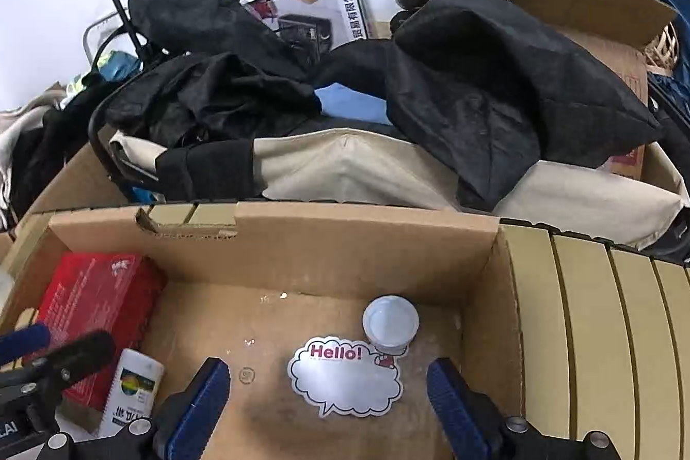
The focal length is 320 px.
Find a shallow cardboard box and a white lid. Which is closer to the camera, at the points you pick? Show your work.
Shallow cardboard box: at (334, 236), depth: about 14.1 cm
White lid: at (389, 326), depth: about 16.2 cm
Depths: 14.1 < 16.2
Answer: shallow cardboard box
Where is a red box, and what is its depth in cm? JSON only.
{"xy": [92, 299], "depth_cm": 17.1}
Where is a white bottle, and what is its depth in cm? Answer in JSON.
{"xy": [132, 391], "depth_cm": 14.3}
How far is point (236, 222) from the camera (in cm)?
14.7
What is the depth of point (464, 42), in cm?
15.1
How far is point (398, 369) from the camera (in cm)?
15.8
